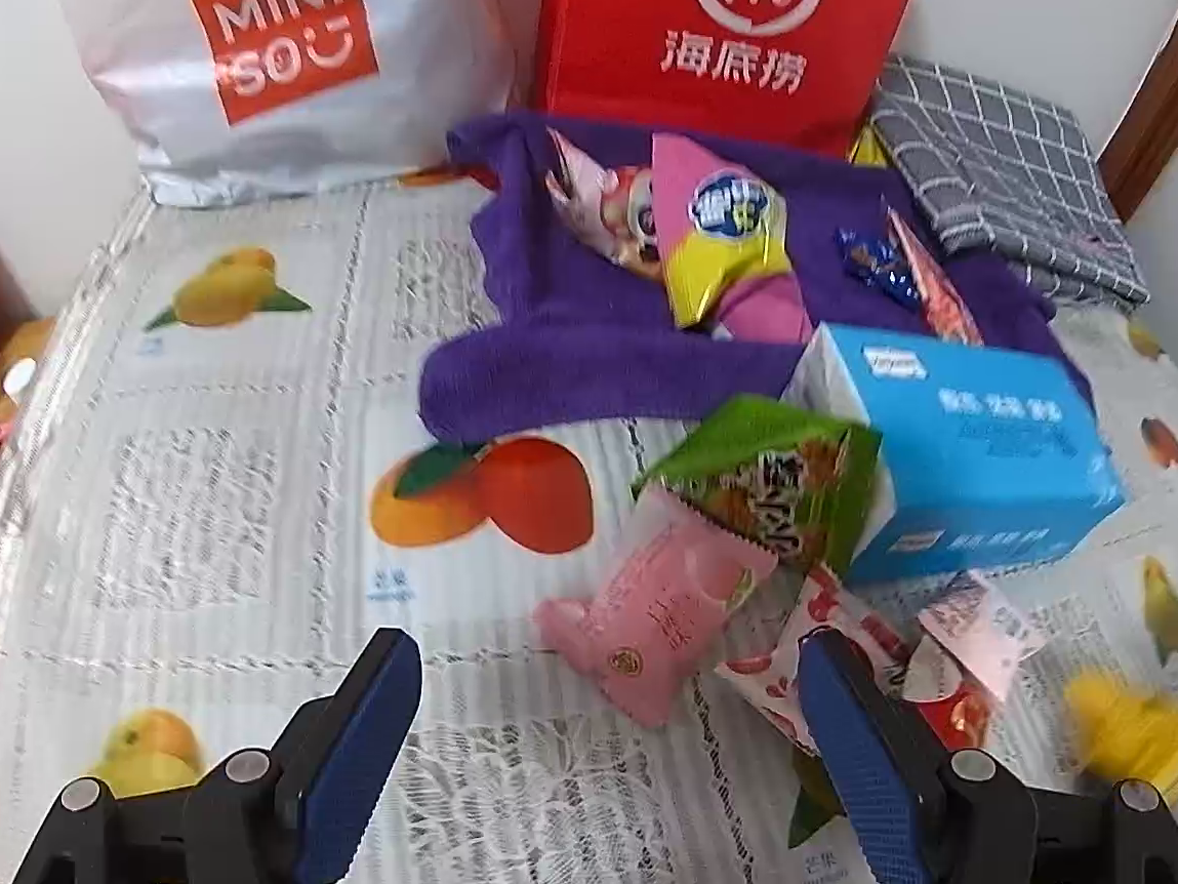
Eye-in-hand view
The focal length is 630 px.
Prompt: After a pan to centre the blue box seen at column 999, row 472 that stops halfway, on which side of centre does the blue box seen at column 999, row 472 remain, right or left? Format: JSON
Response: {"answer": "right"}

Prompt: Suppose the blue box seen at column 999, row 472 gets flicked horizontally so it crosses the whole picture before leaving. Does it go left or right? Format: JSON
Response: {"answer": "left"}

Prompt: Assuming grippers parked at each side edge of the image and the closer one picks things up, will the right gripper pick up the grey checked cloth seen at column 999, row 166? Format: JSON
Response: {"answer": "yes"}

